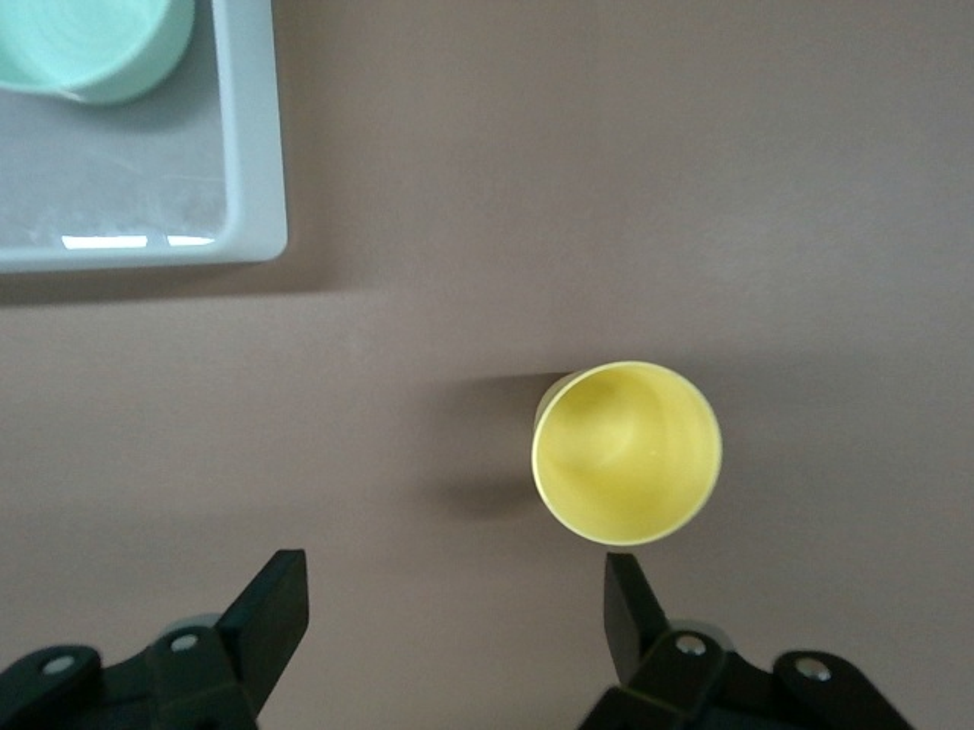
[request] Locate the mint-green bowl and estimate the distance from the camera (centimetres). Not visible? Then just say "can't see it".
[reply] <93, 46>, 28.9 centimetres
